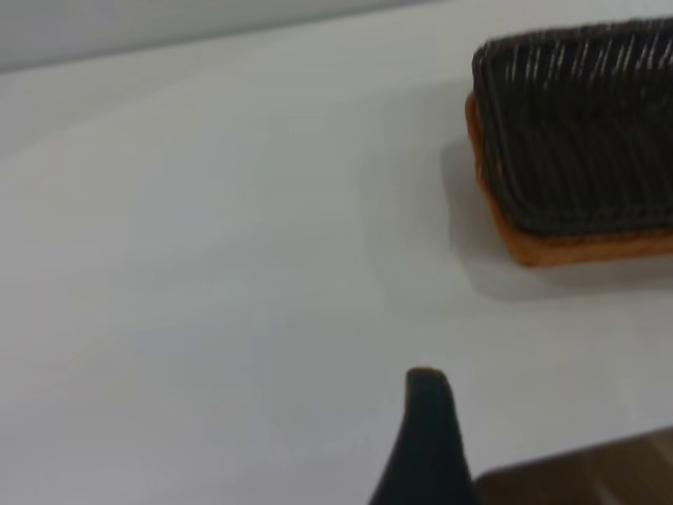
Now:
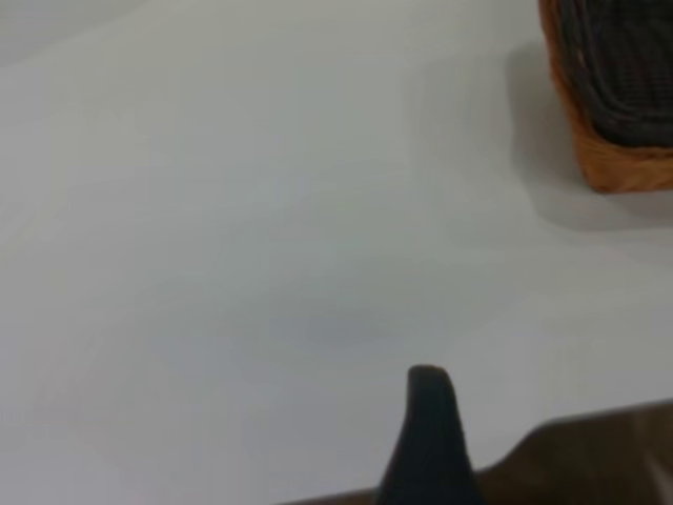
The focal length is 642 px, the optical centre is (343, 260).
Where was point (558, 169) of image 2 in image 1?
[488, 246]
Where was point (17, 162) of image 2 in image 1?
out of view
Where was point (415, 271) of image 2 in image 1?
[367, 341]
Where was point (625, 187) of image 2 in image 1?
[542, 264]
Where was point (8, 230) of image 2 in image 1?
out of view
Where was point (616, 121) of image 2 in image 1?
[529, 217]
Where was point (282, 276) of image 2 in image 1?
[248, 348]
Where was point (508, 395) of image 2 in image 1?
hidden
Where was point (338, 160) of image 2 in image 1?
[295, 239]
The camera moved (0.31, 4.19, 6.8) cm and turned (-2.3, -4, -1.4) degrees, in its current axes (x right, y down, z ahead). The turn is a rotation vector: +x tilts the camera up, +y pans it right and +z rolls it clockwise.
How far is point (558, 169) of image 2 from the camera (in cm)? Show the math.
Same point in image 1: (488, 246)
Lens distortion: small
With the camera's turn undone = (488, 246) rotated by (2.3, 4, 1.4) degrees = (537, 224)
Shift in y = 224 - 169 = 55 px
Pixels from centre = 224 - 260 = -36 px
Depth = (focal length * move down - pixels from centre * move ahead) / shift = (642 * 4.19 - (-36) * 6.8) / 55 = (2689.98 - (-244.8)) / 55 = 2934.78 / 55 = 53.4 cm
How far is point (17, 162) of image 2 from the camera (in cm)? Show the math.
Same point in image 1: out of view, so can't triangulate
Depth by eye ≈ 58.4 cm
